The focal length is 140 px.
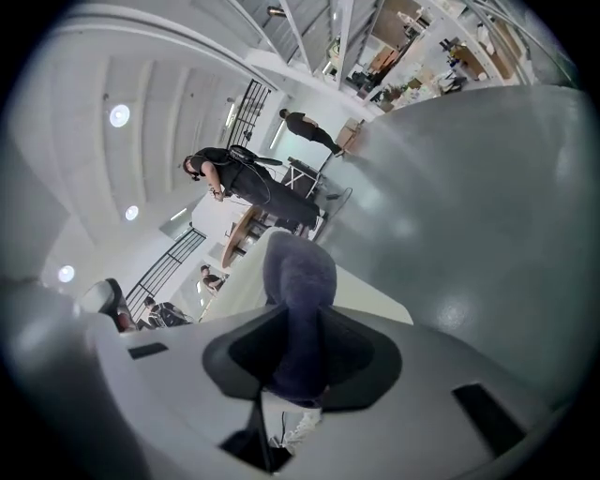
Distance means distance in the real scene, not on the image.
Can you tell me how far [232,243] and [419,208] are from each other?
1533mm

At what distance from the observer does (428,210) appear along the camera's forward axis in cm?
37.8

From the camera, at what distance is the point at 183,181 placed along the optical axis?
18.706 feet

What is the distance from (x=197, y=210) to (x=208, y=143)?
13.171 feet

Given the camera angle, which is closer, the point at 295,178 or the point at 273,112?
the point at 295,178

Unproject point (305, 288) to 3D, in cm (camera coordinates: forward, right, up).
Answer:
(10.6, 0.3, -4.1)

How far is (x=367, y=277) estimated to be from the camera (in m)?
0.523

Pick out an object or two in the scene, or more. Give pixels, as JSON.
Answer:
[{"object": "dark blue-grey cloth", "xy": [300, 281]}]

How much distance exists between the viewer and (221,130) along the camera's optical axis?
5.890 meters

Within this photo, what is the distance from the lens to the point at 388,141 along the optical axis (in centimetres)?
92.1

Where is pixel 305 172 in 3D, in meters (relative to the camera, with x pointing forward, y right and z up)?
(2.504, 0.080, 1.167)

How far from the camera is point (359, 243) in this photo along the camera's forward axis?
0.702 m

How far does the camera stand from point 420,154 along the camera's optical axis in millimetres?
518

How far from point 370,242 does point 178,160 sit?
774.9 centimetres

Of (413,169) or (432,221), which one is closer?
(432,221)

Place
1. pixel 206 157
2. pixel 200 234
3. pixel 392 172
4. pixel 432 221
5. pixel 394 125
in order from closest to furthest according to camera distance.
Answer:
pixel 432 221 → pixel 392 172 → pixel 394 125 → pixel 206 157 → pixel 200 234

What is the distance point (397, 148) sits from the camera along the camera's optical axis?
75.4cm

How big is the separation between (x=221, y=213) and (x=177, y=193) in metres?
3.944
